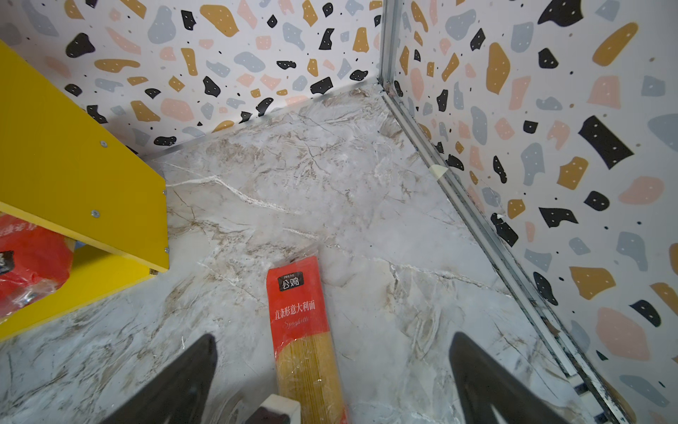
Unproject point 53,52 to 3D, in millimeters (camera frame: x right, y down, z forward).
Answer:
(-467, -245, 396)

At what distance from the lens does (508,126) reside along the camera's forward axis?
350 mm

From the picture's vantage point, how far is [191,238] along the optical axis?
44.6 centimetres

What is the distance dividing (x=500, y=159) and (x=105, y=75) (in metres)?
0.714

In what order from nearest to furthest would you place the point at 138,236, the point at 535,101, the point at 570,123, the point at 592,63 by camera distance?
1. the point at 592,63
2. the point at 570,123
3. the point at 535,101
4. the point at 138,236

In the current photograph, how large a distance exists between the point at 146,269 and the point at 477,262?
0.553 m

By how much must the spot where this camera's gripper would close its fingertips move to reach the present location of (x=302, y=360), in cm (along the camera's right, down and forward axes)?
(-4.0, 13.4, 21.6)

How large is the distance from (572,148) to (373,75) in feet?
1.526

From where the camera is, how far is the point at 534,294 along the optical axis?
1.265 ft

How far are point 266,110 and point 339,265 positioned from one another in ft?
1.382

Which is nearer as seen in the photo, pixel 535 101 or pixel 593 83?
pixel 593 83

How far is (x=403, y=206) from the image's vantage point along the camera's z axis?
0.430 metres

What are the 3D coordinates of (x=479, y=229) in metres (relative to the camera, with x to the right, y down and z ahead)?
(0.253, 0.033, 0.416)

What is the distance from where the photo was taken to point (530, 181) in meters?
0.345

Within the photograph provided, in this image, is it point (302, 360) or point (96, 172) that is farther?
point (96, 172)

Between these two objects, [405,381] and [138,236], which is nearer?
[405,381]

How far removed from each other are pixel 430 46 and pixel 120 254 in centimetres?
61.1

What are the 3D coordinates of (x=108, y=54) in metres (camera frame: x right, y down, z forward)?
(-0.400, -0.257, 0.422)

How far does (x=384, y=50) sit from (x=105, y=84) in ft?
1.903

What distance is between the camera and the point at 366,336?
0.343 m

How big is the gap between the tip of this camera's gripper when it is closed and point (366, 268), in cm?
30.1

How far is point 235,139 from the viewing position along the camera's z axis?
551 mm

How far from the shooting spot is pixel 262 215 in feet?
1.483

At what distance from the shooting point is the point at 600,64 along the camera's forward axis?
233 millimetres

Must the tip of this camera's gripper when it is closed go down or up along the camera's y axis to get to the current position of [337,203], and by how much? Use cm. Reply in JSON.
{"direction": "up", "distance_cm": 6.0}

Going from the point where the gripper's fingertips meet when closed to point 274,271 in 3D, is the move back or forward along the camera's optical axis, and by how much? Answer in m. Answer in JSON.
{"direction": "forward", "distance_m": 0.277}

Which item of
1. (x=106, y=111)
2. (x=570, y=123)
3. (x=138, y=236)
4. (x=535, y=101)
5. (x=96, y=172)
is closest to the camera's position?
(x=570, y=123)
